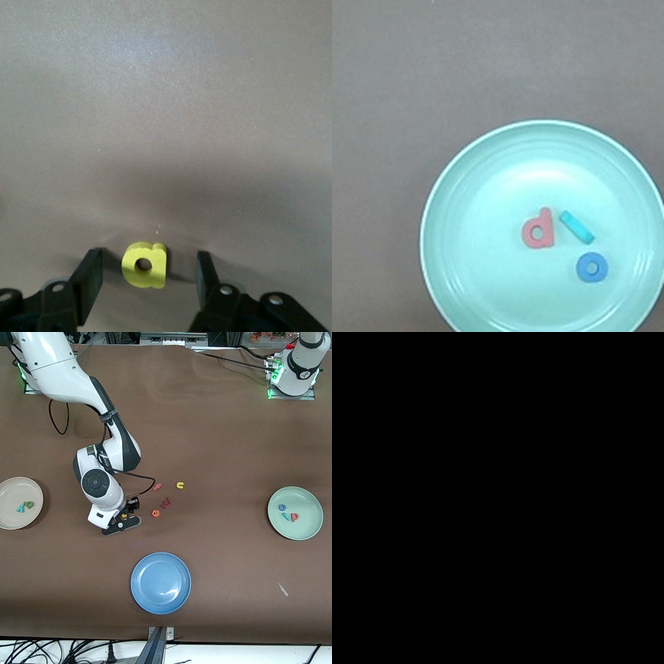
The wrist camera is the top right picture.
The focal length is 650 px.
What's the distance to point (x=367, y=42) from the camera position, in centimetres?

53.9

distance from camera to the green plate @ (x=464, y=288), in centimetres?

52.1

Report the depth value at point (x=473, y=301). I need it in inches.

20.5

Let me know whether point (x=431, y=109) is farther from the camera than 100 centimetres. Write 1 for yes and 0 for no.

0

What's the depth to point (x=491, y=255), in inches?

20.8

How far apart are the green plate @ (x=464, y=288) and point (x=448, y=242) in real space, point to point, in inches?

1.5

